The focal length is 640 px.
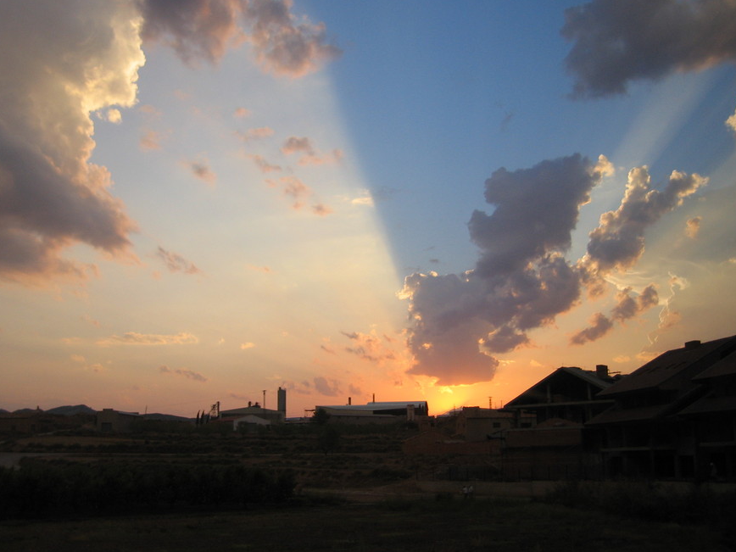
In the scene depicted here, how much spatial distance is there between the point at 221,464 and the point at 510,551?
4684 centimetres

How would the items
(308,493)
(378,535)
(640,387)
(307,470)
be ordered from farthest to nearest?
(307,470)
(308,493)
(640,387)
(378,535)

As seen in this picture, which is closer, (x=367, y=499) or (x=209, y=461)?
(x=367, y=499)

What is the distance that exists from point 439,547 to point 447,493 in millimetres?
24593

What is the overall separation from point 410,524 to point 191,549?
38.5ft

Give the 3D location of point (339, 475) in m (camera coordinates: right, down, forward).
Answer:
(-2.67, 18.74, 60.08)

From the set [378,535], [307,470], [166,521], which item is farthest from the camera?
[307,470]

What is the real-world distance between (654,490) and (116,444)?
6539 centimetres

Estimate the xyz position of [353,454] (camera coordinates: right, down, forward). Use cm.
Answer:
(-175, 2100, 7504)

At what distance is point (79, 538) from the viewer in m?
26.6

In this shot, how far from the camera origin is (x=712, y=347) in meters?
42.1

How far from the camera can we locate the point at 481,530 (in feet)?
89.9

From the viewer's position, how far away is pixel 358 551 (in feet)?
69.5

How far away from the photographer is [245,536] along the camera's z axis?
26900mm

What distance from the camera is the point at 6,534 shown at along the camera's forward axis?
90.5 ft

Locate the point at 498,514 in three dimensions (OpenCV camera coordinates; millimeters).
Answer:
(6799, 12490, 33694)

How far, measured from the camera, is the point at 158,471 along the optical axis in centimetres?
4017

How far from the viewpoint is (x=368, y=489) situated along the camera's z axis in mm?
52858

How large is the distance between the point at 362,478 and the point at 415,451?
947 cm

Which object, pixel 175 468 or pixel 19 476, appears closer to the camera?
pixel 19 476

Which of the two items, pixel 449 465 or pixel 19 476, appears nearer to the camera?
pixel 19 476

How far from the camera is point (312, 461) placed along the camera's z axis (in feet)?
226

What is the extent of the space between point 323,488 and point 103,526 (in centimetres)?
2697
